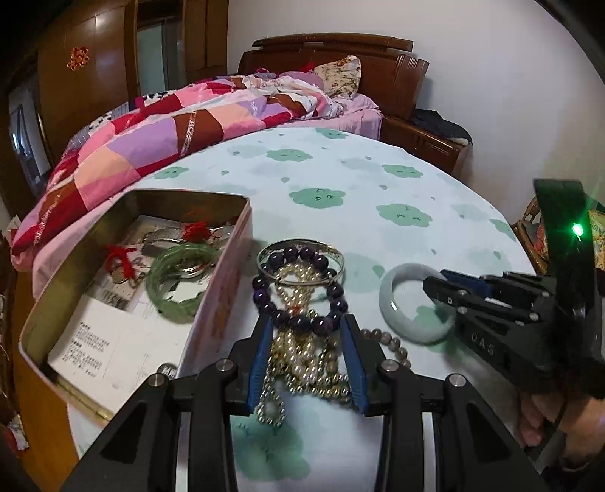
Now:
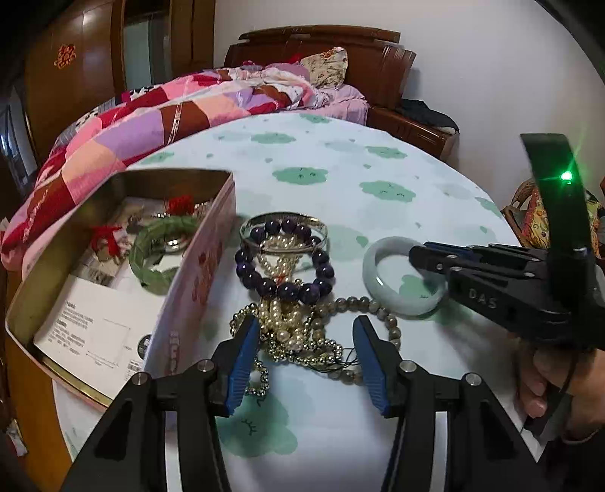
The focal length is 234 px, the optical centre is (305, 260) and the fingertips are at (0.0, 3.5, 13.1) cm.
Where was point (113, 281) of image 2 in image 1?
[128, 305]
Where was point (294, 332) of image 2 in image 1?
[309, 363]
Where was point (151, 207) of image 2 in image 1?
[167, 230]
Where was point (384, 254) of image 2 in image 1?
[401, 279]
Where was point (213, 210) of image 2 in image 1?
[231, 240]
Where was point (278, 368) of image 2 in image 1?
[294, 400]
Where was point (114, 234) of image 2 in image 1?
[129, 255]
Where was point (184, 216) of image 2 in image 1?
[201, 243]
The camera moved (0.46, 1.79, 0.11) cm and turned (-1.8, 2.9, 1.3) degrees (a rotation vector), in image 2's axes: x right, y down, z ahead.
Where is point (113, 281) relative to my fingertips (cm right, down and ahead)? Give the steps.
Same point in image 1: (128, 305)
Lens distortion: too large to triangulate
Depth ~ 13.8 cm
Right of the camera ~ -15.2 cm
Down from the camera ~ 1.6 cm
From the fingertips = (right, down, depth) - fingertips = (-15.2, 1.6, 13.8) - (0.0, 3.5, 13.1) = (-15.2, -1.9, 0.7) cm
Between the fingers? no
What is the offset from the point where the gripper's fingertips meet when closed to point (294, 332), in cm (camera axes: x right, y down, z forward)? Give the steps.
Same point in image 1: (309, 363)
Lens distortion: too large to triangulate
Depth ~ 13.2 cm
Right of the camera = (x - centre x) * depth / focal length = (294 - 305) * 13.2 / 234 = -0.6 cm
Down from the camera = (y - centre y) * depth / focal length = (332 - 260) * 13.2 / 234 = 4.1 cm
From the fingertips = (right, down, depth) - fingertips = (-0.6, 4.1, 13.2) - (0.0, 3.5, 13.1) = (-0.6, 0.6, 0.1) cm
Between the fingers? yes
